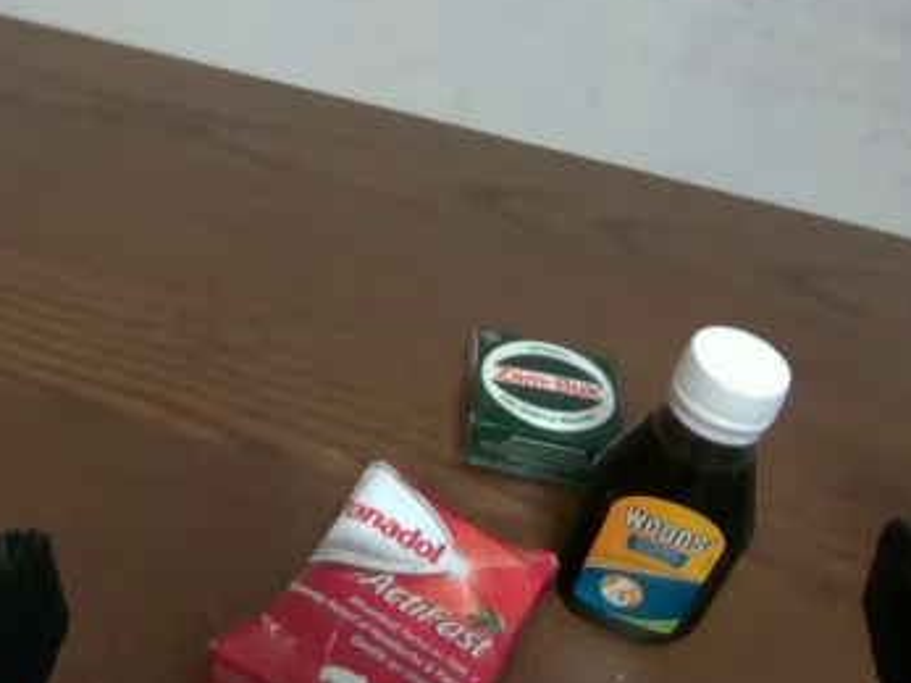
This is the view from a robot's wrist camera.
Operator: Are your fingers closer to the small green box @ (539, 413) or the white cap?
A. the small green box
B. the white cap
Robot: B. the white cap
